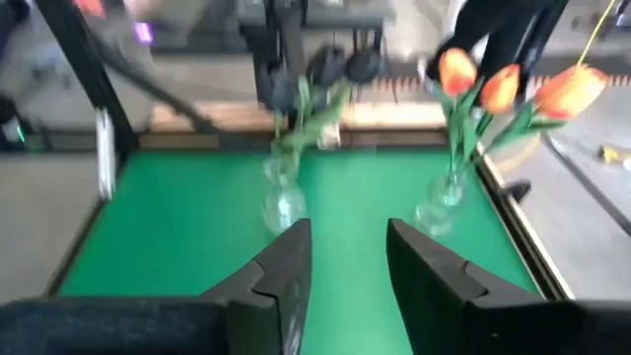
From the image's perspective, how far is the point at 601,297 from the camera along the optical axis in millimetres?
1396

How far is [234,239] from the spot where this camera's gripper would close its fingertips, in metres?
0.456

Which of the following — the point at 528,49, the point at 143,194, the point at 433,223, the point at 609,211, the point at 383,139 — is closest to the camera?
the point at 433,223

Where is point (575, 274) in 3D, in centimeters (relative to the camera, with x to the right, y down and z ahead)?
(119.1, 44.8, 147.1)

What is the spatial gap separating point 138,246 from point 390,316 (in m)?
0.410

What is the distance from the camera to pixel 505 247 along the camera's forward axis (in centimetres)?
54.0

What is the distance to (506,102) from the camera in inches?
12.05

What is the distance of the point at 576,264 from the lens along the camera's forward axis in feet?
4.951

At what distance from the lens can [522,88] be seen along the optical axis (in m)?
2.424

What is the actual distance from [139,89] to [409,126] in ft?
1.838

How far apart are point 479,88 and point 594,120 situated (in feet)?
9.254

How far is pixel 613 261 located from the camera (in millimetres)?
1524

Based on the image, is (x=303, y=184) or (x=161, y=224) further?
(x=303, y=184)

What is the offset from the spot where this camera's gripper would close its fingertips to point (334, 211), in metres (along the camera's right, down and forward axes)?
(0.017, 0.041, 0.473)

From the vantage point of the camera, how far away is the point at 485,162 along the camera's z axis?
0.661 meters

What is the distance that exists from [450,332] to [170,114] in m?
0.799

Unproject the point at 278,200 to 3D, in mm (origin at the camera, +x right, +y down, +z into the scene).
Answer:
(-63, 34, 494)

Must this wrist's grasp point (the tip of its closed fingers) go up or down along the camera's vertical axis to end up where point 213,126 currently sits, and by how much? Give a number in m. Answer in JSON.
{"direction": "up", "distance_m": 0.121}

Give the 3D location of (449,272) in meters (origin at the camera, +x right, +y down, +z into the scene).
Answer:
(0.028, 0.020, 0.068)

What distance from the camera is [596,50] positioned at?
3249 mm

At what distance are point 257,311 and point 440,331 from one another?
4.2cm

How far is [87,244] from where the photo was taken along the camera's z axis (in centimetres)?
51.2

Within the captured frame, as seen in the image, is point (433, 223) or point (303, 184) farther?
point (303, 184)

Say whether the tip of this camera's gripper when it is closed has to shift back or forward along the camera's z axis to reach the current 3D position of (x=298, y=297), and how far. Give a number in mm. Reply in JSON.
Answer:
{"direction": "back", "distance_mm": 30}

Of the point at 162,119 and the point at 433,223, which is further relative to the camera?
the point at 162,119

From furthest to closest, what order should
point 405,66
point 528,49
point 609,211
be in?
point 405,66
point 528,49
point 609,211

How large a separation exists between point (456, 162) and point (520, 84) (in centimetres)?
247.3
